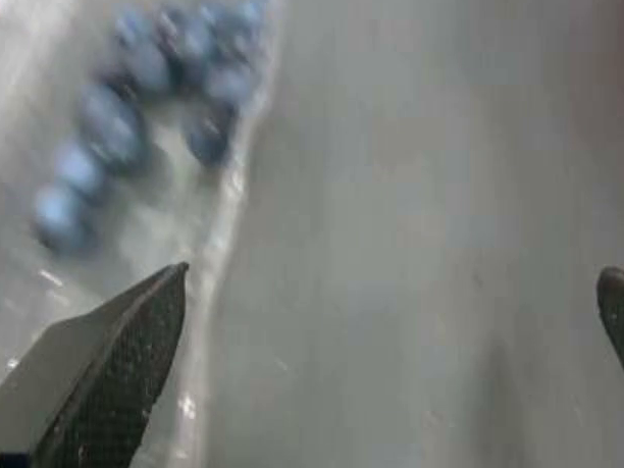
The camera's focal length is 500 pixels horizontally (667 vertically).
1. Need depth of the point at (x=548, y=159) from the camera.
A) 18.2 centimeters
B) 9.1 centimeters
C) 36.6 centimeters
A) 18.2 centimeters
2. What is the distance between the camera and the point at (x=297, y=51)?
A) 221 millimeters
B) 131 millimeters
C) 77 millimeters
A) 221 millimeters
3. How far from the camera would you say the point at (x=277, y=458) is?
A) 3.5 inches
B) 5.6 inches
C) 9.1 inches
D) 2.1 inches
B) 5.6 inches
